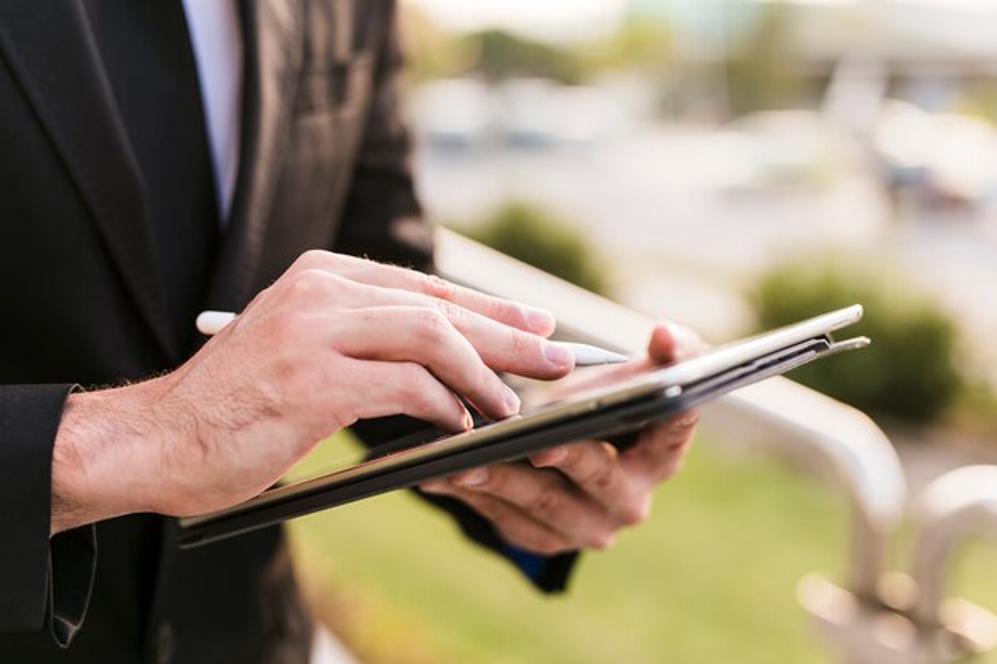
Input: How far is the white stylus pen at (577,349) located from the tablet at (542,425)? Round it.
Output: Close to 3 in.
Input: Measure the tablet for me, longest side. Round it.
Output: Estimated 9 in.
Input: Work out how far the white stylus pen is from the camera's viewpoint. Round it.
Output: It's roughly 24 in from the lens.
